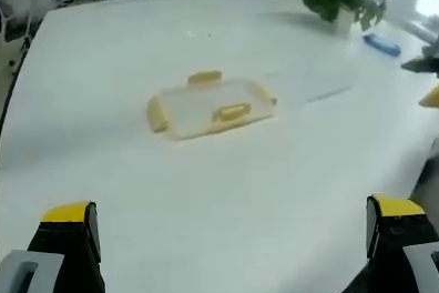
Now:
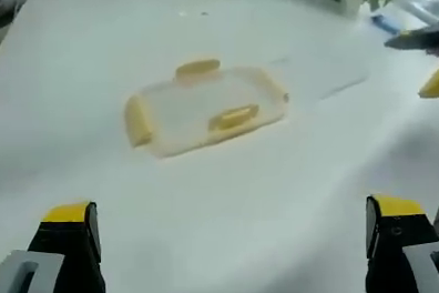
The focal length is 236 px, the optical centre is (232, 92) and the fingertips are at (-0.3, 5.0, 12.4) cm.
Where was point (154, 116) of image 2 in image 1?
[170, 110]
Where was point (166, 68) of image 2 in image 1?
[178, 76]
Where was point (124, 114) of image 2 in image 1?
[146, 109]
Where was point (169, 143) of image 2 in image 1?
[181, 131]
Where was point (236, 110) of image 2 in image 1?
[233, 107]
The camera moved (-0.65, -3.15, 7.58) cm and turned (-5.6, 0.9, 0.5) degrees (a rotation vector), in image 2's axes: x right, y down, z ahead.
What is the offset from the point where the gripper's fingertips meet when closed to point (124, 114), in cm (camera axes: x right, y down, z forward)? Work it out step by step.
In image 1: (146, 109)
Lens distortion: large, but it mostly cancels out here
Corrected for the turn = (146, 109) rotated by (5.6, -0.9, -0.5) degrees = (142, 87)
Parallax in y = 87 - 114 = -27 px
Pixels from centre = 87 - 92 = -5 px
Depth = (focal length * move down - pixels from centre * move ahead) / parallax = (236 * (-3.15) - (-5) * 7.58) / (-27) = (-743.4 - (-37.9)) / (-27) = -705.5 / (-27) = 26.1 cm
Right of the camera ~ -12.9 cm
Down from the camera ~ 2.7 cm
From the fingertips = (right, down, depth) - fingertips = (-12.9, 2.7, 26.1) - (-0.3, 5.0, 12.4) = (-12.6, -2.3, 13.7) cm
Between the fingers? no
